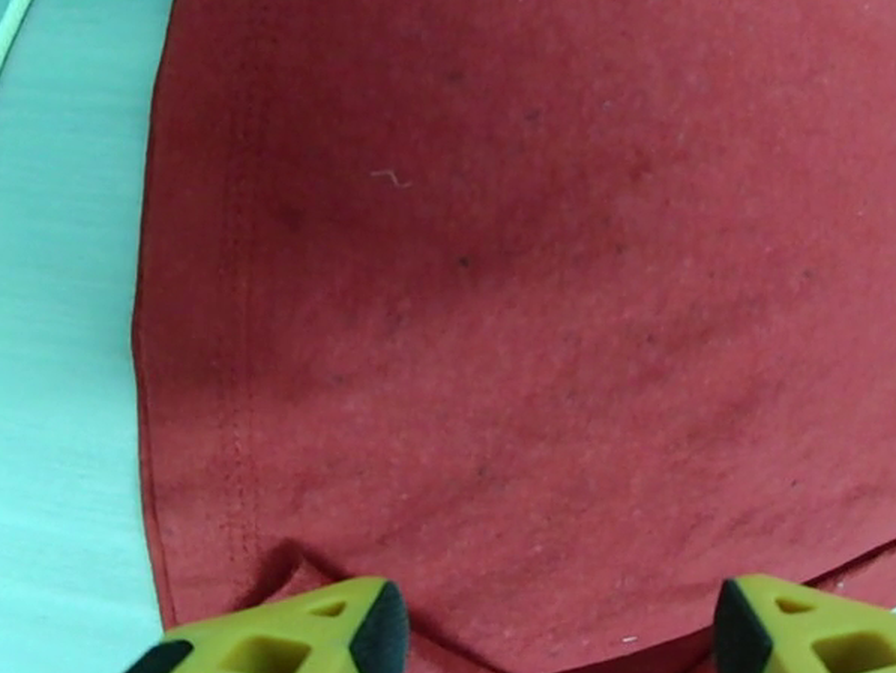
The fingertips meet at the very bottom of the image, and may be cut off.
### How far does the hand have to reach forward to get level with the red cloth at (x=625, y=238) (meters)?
Around 0.092 m.

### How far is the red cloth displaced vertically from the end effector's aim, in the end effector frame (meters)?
Up 0.030 m.

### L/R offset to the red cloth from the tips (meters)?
Right 0.021 m.

